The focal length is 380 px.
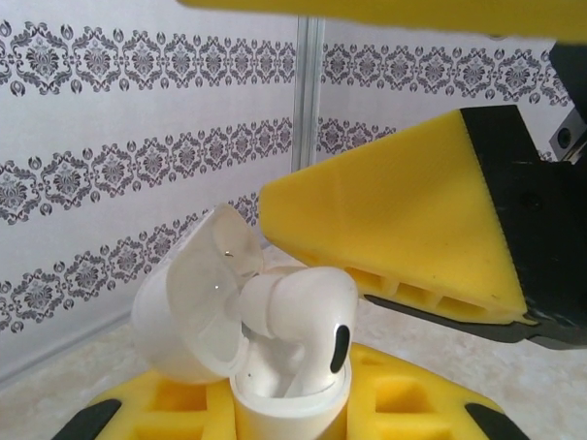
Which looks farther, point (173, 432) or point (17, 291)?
point (17, 291)

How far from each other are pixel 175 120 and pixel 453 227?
0.52 m

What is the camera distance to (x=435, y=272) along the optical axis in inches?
3.31

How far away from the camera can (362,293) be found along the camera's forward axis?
99mm

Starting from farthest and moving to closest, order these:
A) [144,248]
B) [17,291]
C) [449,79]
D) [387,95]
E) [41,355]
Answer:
1. [387,95]
2. [449,79]
3. [144,248]
4. [41,355]
5. [17,291]

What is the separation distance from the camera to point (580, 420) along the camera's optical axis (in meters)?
0.41

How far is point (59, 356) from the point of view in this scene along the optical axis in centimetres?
46.8

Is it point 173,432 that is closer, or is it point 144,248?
point 173,432

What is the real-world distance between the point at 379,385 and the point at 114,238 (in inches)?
20.45

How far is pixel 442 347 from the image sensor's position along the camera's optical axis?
510 millimetres

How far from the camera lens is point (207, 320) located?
0.207 ft

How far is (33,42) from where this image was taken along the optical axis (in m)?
0.39

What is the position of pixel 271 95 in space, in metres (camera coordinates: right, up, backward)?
(-0.041, 0.227, -0.696)

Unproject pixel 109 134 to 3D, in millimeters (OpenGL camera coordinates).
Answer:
(-232, 108, -476)

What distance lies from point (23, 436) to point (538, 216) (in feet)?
1.55

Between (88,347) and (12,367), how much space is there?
0.273ft

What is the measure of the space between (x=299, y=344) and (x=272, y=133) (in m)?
0.69

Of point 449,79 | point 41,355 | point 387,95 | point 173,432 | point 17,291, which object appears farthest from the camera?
point 387,95

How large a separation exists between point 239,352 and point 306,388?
0.01 meters

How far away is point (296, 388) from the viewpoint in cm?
6.2

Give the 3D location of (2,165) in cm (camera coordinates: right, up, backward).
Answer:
(-30.5, 5.7, -39.3)

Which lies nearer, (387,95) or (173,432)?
(173,432)

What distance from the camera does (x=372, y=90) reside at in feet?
2.24
